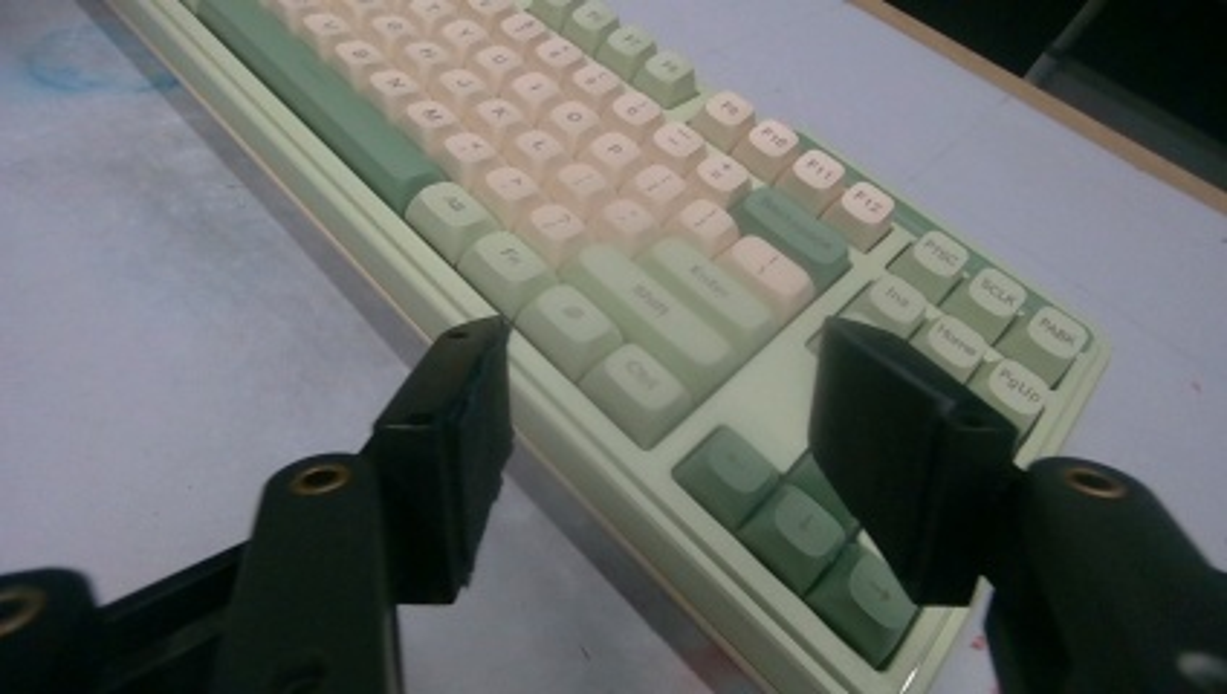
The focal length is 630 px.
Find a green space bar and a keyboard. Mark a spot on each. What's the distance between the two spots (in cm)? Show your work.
Green space bar: pixel (360, 137), depth ≈ 17.9 cm
Keyboard: pixel (542, 180), depth ≈ 18.7 cm
Offset in the image plane ≈ 5.2 cm
Depth offset = 18.7 − 17.9 = 0.8 cm
Straight-line distance = √(offset in the image plane² + depth offset²) = √(5.2² + 0.8²) = 5.3 cm
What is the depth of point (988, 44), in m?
1.421
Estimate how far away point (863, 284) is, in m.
0.188
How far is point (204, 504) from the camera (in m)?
0.136
